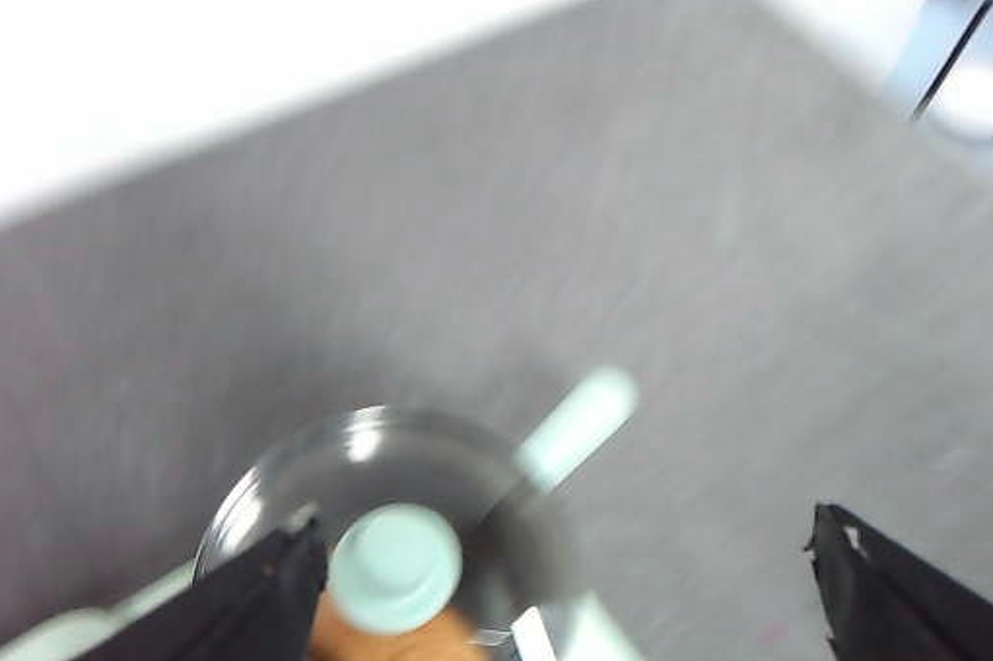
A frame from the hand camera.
Operator: Suppose you drive the end effector forward by 7.9 cm. Would you still come up short of the lid at (442, 621)?
Robot: Yes.
Operator: The lid at (442, 621): left or right of the hand?
Robot: Left.
